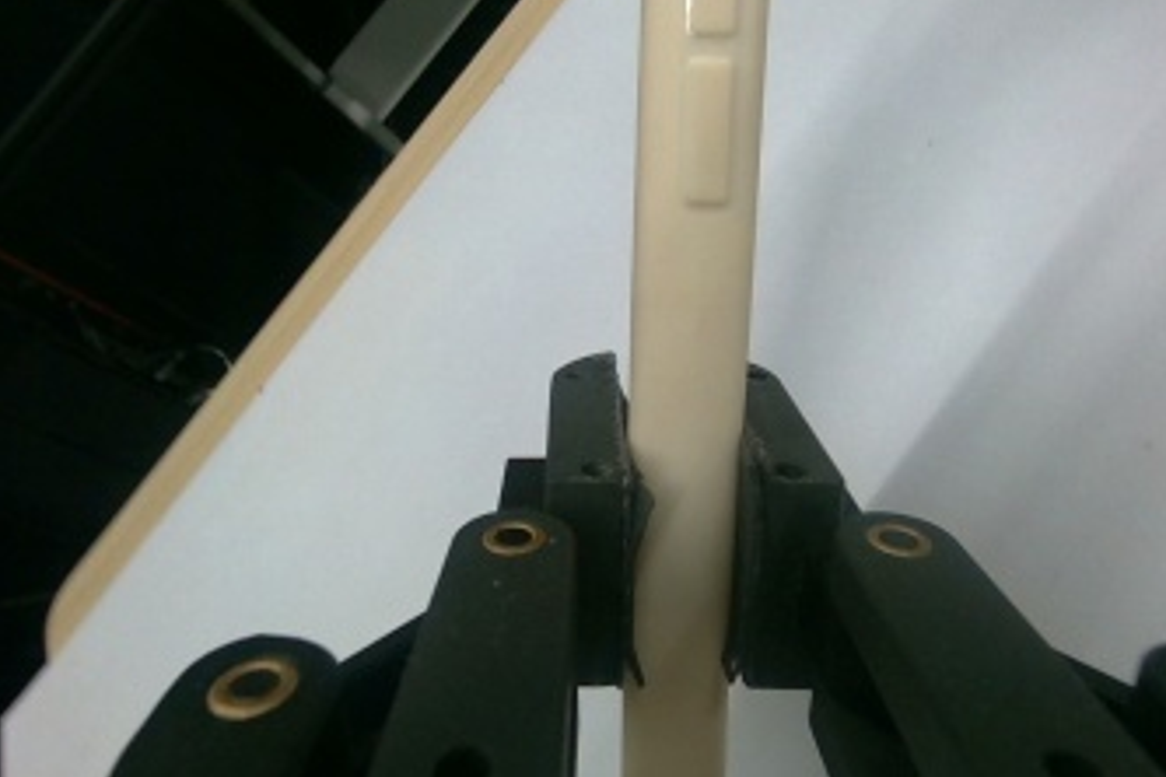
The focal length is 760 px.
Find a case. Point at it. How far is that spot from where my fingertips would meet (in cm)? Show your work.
Where the fingertips would meet: pixel (656, 421), depth ≈ 11.4 cm
Case: pixel (698, 215), depth ≈ 8.0 cm
Forward = object depth - fingertip depth = 8.0 - 11.4 = -3.4 cm
Right of the fingertips ≈ 0.2 cm
Down from the fingertips ≈ -2.4 cm
Distance = √(forward² + right² + down²) = √((-3.4)² + 0.2² + (-2.4)²) = 4.2 cm
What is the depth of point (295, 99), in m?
1.417
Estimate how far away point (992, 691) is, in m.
0.053
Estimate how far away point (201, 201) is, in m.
1.257
